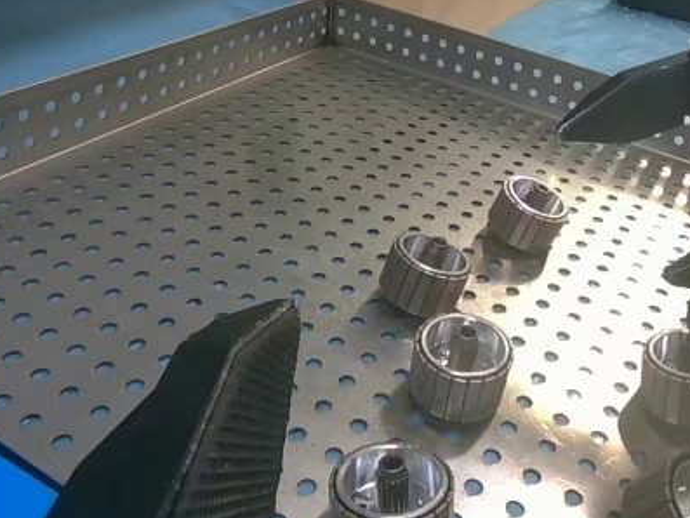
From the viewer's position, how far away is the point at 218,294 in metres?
0.29

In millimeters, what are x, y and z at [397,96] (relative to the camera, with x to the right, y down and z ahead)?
(37, -112, 471)

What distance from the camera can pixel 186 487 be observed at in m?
0.07

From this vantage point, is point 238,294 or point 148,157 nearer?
point 238,294

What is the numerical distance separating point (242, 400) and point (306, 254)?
9.41 inches

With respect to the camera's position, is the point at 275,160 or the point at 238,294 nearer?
the point at 238,294

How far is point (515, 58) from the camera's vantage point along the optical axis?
0.46 m

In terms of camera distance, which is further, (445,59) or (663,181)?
(445,59)

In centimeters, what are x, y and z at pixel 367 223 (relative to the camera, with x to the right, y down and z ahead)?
(1.2, -1.7, 34.1)

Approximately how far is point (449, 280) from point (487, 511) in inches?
3.59

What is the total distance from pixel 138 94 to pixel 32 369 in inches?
8.01

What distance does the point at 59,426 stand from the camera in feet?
0.77

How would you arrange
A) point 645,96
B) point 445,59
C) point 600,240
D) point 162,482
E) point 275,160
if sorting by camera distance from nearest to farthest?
point 162,482 < point 645,96 < point 600,240 < point 275,160 < point 445,59

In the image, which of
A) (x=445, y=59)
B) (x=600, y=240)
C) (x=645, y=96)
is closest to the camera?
(x=645, y=96)

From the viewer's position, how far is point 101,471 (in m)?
0.07

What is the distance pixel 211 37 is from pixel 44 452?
0.961 ft

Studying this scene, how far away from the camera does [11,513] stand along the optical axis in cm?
14.3

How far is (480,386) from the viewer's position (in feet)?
0.75

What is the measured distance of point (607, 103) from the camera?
232 mm

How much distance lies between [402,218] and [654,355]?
146mm

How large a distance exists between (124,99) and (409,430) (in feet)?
0.87

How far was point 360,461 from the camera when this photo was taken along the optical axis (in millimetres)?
200

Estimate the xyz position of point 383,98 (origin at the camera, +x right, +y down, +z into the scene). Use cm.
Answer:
(2.7, -11.0, 46.5)
